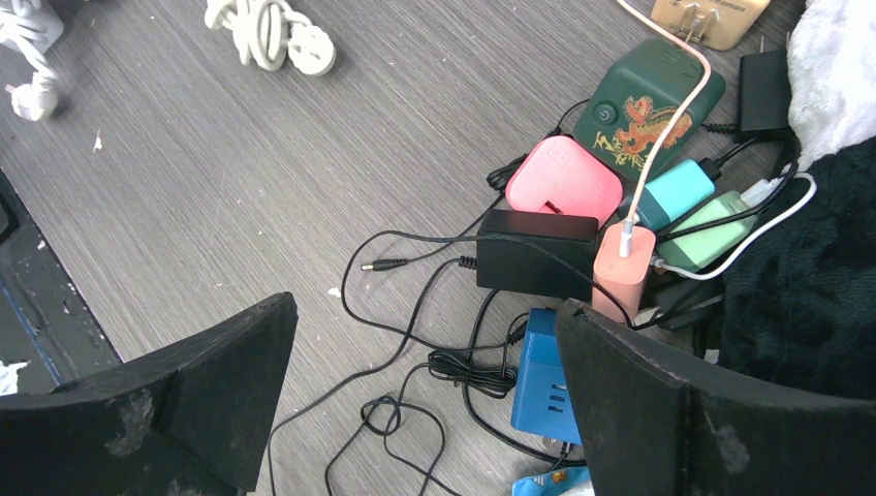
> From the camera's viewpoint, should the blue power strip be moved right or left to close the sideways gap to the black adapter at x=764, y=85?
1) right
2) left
1
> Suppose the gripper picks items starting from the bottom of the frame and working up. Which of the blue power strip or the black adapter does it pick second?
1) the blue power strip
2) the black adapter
2
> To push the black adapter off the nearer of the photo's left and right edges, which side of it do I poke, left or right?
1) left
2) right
1
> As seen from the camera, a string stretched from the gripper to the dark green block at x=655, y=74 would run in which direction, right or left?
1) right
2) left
1
